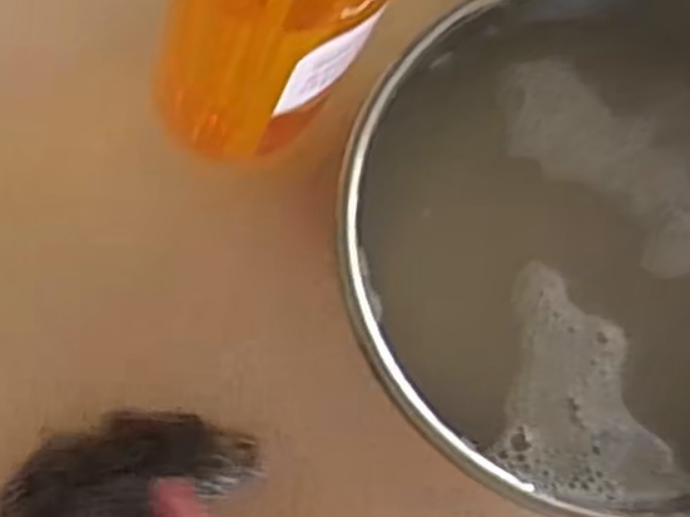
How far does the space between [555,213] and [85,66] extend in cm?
25.8

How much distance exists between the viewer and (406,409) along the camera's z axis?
0.399 m

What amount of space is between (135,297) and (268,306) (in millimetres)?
70

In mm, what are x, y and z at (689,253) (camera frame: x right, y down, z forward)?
(150, 0, 474)

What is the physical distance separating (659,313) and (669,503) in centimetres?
9.7

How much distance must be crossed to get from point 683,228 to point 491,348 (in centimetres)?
10.6

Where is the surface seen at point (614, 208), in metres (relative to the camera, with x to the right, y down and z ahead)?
(0.117, -0.021, 0.467)

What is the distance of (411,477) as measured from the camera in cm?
47.4

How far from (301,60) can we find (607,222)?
0.581 ft

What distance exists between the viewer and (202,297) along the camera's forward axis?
46.6 centimetres

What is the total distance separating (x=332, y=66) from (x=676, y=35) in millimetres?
204

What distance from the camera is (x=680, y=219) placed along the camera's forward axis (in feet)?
1.559

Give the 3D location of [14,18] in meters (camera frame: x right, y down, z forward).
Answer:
(-0.187, -0.138, 0.493)

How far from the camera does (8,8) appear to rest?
49.1 centimetres

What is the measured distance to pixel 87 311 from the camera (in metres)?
0.448

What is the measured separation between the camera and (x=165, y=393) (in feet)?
1.469

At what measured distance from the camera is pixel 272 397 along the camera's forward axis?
1.524 ft

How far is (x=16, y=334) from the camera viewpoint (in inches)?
17.13
